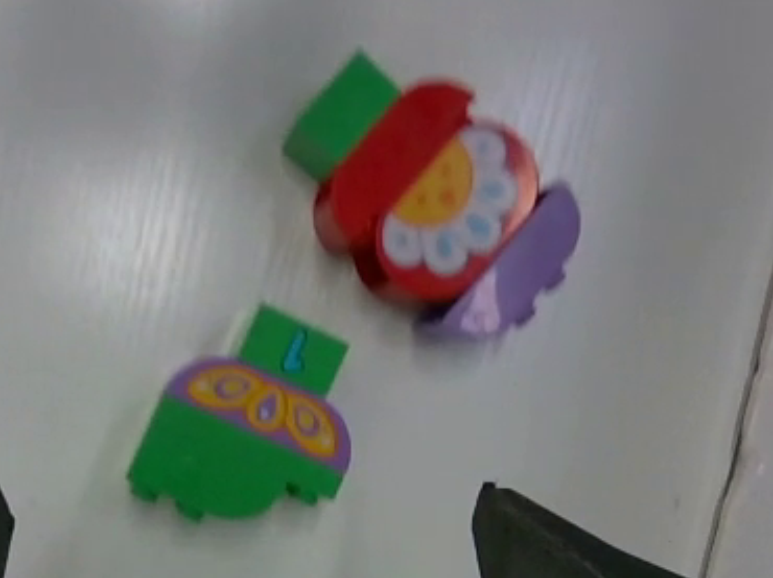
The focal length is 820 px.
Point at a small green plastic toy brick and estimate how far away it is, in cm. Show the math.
Location: (347, 105)
Endpoints: (297, 164), (380, 70)
Size in pixels = √((380 - 297)² + (164 - 70)²) = 125 px
Physical size ≈ 3.9 cm
Depth = focal length · physical size / size in pixels = 820 · 3.9 / 125 = 25.6 cm
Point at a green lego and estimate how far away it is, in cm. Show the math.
Location: (247, 432)
Endpoints: (217, 515), (302, 322)
Size in pixels = √((302 - 217)² + (515 - 322)²) = 211 px
Physical size ≈ 6.6 cm
Depth = focal length · physical size / size in pixels = 820 · 6.6 / 211 = 25.6 cm
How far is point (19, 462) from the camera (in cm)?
27.8
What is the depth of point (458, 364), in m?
0.298
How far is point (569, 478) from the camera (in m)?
0.306
